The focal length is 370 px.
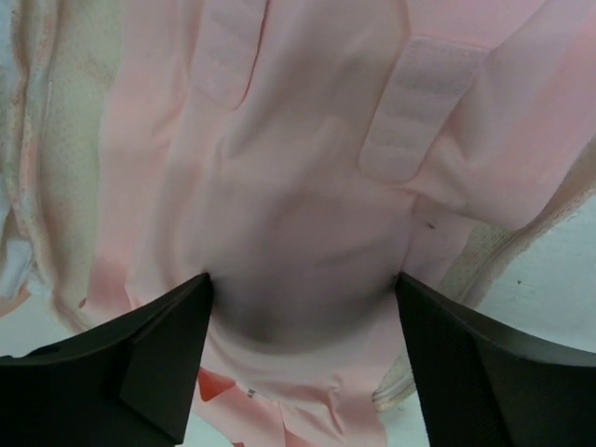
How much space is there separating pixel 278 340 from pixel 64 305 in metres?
0.138

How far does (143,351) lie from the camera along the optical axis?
8.7 centimetres

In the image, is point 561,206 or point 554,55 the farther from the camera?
point 561,206

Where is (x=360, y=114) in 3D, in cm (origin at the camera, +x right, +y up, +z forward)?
(1.7, 3.6, 11.4)

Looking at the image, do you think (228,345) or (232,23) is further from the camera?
(228,345)

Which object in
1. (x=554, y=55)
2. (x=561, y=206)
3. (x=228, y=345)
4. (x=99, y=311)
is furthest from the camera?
(x=99, y=311)

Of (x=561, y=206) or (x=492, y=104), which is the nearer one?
(x=492, y=104)

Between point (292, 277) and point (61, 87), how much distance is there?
121 millimetres

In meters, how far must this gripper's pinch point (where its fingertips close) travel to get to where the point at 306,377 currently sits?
0.047

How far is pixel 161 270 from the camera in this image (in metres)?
0.151

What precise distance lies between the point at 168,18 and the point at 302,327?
0.396ft

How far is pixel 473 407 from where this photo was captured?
0.081m

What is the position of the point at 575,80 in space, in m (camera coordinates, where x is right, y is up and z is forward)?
(0.076, 0.042, 0.102)

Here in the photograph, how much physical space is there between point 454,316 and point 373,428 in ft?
0.335

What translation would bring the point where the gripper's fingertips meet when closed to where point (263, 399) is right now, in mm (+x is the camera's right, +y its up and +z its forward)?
(-19, -66, 29)

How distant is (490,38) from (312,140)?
0.057 metres

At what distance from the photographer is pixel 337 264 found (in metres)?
0.133

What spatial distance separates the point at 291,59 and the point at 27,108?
0.404 feet

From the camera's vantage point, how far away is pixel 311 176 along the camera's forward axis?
0.122m

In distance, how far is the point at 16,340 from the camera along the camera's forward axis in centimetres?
23.6

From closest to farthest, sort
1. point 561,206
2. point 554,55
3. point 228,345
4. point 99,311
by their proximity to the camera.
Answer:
point 554,55
point 561,206
point 228,345
point 99,311

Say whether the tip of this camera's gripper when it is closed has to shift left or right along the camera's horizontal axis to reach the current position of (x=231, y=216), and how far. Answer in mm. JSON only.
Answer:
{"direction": "left", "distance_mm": 25}

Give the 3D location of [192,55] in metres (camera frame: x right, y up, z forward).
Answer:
(-0.038, 0.058, 0.121)

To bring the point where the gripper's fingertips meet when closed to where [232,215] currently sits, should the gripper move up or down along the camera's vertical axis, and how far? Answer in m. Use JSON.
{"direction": "up", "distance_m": 0.023}

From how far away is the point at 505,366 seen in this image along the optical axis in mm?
68

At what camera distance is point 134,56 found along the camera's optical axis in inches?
5.18

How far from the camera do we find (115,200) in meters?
0.156
